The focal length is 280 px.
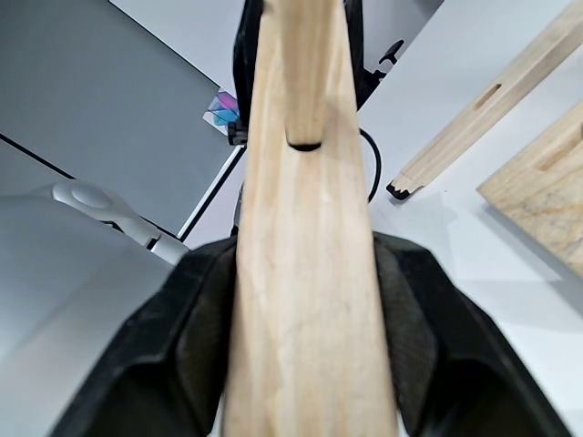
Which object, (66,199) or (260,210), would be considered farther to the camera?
(66,199)

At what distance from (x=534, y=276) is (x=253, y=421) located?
19.2 centimetres

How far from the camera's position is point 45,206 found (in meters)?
0.232

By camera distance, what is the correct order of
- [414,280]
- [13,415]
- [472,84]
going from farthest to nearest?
[472,84]
[13,415]
[414,280]

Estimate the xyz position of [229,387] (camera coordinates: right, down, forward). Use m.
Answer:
(-0.016, 0.037, 0.066)

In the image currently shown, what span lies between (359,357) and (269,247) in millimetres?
36

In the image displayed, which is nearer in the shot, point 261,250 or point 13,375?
point 261,250

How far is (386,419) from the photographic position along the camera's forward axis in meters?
0.062

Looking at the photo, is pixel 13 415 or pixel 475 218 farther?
pixel 475 218

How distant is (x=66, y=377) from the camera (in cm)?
15.4

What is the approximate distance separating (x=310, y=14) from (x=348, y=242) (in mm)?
53

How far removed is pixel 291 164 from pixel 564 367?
169 millimetres

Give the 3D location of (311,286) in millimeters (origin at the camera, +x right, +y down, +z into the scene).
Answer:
(4, 14, 73)

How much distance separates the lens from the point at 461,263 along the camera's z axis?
0.219 metres

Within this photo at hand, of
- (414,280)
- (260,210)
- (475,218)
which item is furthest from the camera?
(475,218)

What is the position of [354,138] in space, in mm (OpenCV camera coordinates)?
(19, -30, 91)

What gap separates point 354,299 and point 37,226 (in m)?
0.250

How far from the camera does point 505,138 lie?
254 mm

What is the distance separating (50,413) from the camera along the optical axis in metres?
0.143

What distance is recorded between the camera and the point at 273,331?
0.069 m

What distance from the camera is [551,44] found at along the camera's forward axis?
0.241m

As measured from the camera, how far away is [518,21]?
33.9cm
